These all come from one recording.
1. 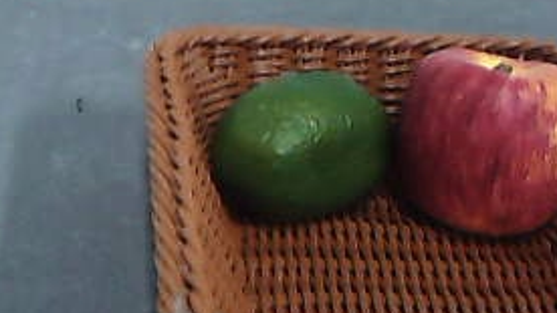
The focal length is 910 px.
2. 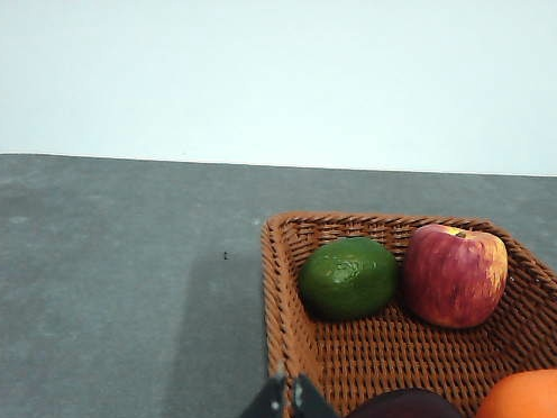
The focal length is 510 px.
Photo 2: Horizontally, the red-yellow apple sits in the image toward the right.
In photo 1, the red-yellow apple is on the right.
